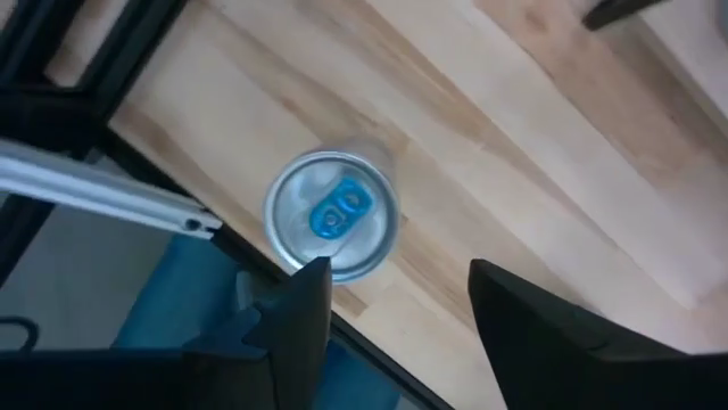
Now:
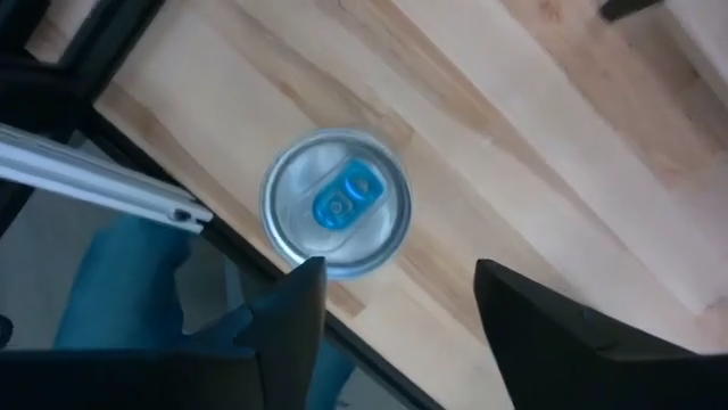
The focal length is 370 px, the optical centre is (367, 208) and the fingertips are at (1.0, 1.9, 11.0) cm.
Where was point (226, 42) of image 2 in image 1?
[230, 61]
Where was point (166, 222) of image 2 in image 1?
[178, 231]
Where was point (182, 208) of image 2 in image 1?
[193, 218]
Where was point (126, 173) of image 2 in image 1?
[140, 186]
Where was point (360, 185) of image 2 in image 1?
[351, 200]
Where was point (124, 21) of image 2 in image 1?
[135, 45]
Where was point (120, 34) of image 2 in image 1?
[131, 57]
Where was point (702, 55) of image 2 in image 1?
[681, 67]
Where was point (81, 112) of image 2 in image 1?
[98, 131]
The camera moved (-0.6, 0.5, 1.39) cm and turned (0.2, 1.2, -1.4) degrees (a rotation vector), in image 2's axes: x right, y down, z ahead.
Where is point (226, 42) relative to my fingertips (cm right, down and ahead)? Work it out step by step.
In image 1: (230, 61)
Lens distortion: small
With the camera's turn undone = (230, 61) rotated by (-0.2, -1.2, 1.4) degrees = (225, 58)
Shift in y = 58 − 42 = 16 px
Pixels from centre = 58 − 208 = -150 px
Depth = (focal length × move down − pixels from centre × move ahead) / shift = (370 × 0.5 − (-150) × 1.39) / 16 = (185 − (-208.5)) / 16 = 393.5 / 16 = 24.6 cm
Right of the camera = (x − centre x) × depth / focal length = (226 − 367) × 24.6 / 370 = -9.4 cm
Down from the camera = (y − centre y) × depth / focal length = (42 − 208) × 24.6 / 370 = -11.0 cm
From the fingertips = (right, down, depth) − fingertips = (-9.4, -11.0, 24.6) − (1.0, 1.9, 11.0) = (-10.4, -12.9, 13.6) cm
Between the fingers? no
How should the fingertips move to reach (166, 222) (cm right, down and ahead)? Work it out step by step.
In image 1: (178, 231)
Lens distortion: small
With the camera's turn undone = (178, 231) rotated by (-0.2, -1.2, 1.4) degrees = (168, 228)
Shift in y = 228 − 222 = 6 px, too small to triangulate
Depth by eye ≈ 25.5 cm
Right of the camera ≈ -14.0 cm
Down from the camera ≈ 1.0 cm
From the fingertips = (right, down, depth) − fingertips = (-14.0, 1.0, 25.5) − (1.0, 1.9, 11.0) = (-15.0, -0.9, 14.5) cm
Between the fingers? no
